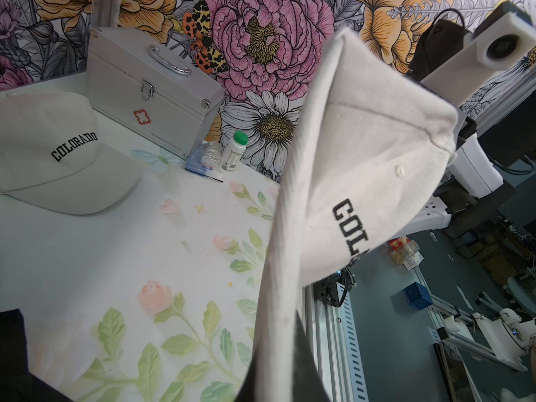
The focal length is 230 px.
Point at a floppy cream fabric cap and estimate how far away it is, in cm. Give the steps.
Pixel: (40, 158)
Endpoints: (54, 92), (54, 210)
Size in pixels = 210 - 92 = 118 px
Actual size ≈ 19.2 cm
Depth = focal length * actual size / size in pixels = 230 * 19.2 / 118 = 37.4 cm
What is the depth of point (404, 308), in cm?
70.0
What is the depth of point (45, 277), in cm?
29.8
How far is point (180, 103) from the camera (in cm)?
51.0
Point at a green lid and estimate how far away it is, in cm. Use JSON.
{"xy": [241, 137], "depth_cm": 61.0}
